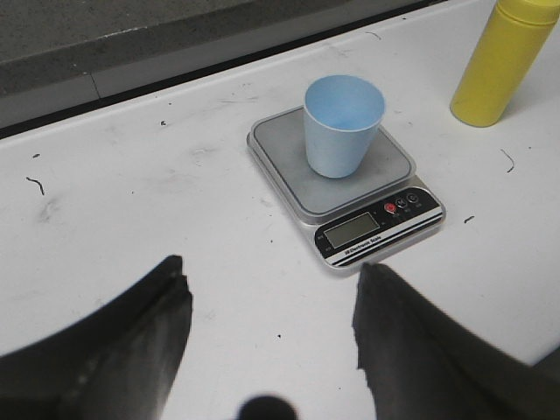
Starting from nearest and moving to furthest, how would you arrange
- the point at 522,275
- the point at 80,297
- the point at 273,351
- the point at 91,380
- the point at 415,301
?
1. the point at 91,380
2. the point at 415,301
3. the point at 273,351
4. the point at 80,297
5. the point at 522,275

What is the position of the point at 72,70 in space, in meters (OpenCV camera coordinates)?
(-0.237, -0.136, 0.492)

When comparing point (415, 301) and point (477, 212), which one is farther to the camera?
point (477, 212)

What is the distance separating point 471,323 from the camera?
0.395m

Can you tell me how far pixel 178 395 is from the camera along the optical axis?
13.84 inches

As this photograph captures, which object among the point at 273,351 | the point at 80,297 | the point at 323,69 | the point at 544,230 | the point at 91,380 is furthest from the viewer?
the point at 323,69

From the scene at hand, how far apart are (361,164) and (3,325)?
37.0 cm

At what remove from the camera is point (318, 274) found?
1.375ft

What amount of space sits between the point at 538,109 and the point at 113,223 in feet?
1.796

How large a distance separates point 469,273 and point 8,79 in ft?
1.702

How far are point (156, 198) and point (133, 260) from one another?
76 mm

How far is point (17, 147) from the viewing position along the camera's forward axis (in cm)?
50.5

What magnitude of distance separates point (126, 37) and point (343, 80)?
0.257 m

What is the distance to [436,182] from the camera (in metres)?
0.494

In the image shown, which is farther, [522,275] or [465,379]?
[522,275]

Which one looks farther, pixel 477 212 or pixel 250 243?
pixel 477 212

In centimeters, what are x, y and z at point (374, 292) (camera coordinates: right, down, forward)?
(2.3, 2.6, 10.8)

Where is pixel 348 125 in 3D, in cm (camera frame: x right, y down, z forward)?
(7.1, -6.8, 44.9)

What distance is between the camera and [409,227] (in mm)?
431

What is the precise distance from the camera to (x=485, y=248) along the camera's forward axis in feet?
1.451

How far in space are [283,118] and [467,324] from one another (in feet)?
0.927

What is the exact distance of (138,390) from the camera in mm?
84

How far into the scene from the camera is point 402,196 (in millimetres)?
452
